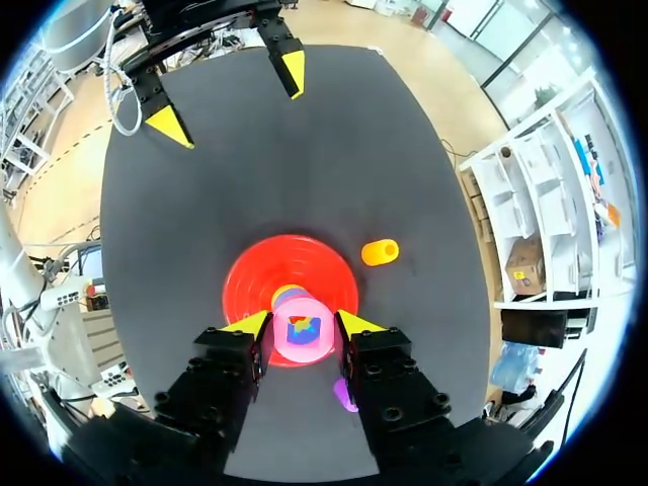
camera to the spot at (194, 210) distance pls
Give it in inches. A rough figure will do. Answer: roughly 11 inches
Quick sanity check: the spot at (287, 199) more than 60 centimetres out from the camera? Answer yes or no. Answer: no
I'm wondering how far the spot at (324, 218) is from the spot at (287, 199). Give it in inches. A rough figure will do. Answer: roughly 2 inches
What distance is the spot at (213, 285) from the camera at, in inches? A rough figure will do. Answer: roughly 10 inches
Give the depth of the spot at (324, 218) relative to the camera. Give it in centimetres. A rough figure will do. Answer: roughly 29 centimetres
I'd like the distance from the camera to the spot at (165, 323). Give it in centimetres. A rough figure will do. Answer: roughly 23 centimetres
